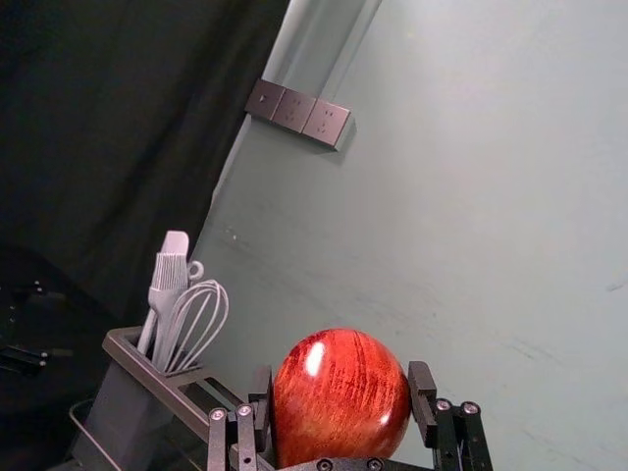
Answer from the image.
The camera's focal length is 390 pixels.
The point at x=247, y=307 is at a depth of 0.945m.
The camera's distance to the point at x=94, y=235 comes out to 0.851m.
Seen from the camera, the point at x=388, y=131 lies at a depth of 0.844m.
Judging by eye, the point at x=31, y=180 is 0.733m from the camera.
The point at x=405, y=287 sits 0.803m from the camera.
